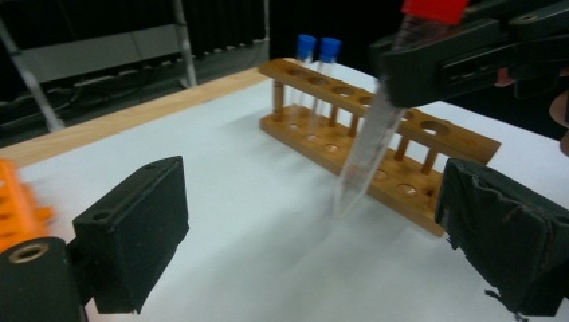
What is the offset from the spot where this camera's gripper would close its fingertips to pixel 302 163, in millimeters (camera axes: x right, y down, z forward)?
(11, -6, 215)

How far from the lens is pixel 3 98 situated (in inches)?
63.03

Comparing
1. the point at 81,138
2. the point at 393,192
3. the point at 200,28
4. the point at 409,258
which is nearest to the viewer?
the point at 409,258

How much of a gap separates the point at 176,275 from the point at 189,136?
190 mm

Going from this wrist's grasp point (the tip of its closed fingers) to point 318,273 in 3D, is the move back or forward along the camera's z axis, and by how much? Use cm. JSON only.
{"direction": "forward", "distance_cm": 11.1}

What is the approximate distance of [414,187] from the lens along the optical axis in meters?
0.280

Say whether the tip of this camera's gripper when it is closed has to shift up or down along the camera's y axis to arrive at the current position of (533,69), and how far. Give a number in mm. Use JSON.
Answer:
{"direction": "up", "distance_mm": 42}

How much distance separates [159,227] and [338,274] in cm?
18.0

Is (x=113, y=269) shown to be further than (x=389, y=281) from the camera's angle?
No

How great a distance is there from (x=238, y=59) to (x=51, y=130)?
1312 millimetres

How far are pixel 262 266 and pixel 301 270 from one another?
31 millimetres

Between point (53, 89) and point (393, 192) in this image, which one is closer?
point (393, 192)

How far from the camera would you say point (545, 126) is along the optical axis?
0.726m

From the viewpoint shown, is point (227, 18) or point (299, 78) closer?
point (299, 78)

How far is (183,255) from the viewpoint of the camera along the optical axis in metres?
0.234

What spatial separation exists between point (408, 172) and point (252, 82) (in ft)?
1.125

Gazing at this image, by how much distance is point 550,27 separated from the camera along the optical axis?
100mm

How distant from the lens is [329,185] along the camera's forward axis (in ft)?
0.989

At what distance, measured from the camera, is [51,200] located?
10.86 inches

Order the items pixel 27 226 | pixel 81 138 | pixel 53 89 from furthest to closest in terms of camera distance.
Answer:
pixel 53 89 > pixel 81 138 > pixel 27 226

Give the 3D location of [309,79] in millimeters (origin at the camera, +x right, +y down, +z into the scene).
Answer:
(25, -85, 302)

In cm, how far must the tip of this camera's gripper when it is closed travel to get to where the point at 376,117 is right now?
4.4

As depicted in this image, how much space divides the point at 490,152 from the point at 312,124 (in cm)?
17.7

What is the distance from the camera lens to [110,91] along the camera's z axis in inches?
69.59

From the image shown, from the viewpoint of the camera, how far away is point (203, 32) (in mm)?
2148

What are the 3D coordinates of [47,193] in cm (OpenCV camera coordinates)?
(-23.2, 3.2, 28.3)

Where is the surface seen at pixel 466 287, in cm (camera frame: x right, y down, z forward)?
(13.7, 9.5, 21.8)
